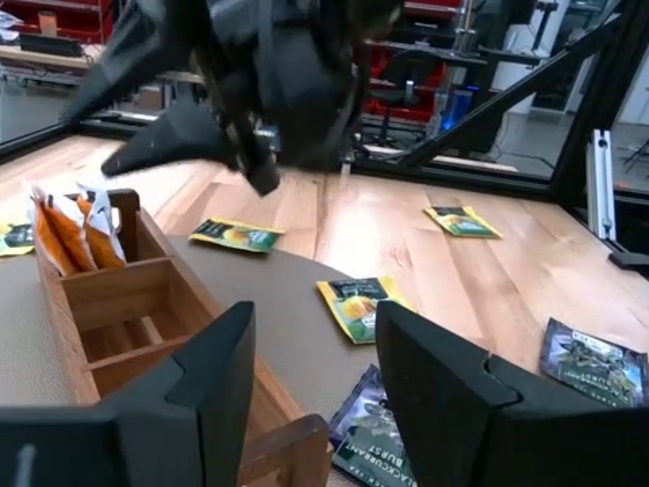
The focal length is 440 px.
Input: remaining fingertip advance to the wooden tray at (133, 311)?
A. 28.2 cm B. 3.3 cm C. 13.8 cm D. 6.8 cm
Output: C
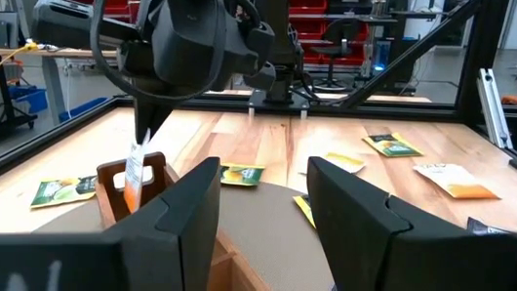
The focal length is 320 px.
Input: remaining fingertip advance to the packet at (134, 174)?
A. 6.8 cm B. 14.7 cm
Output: B
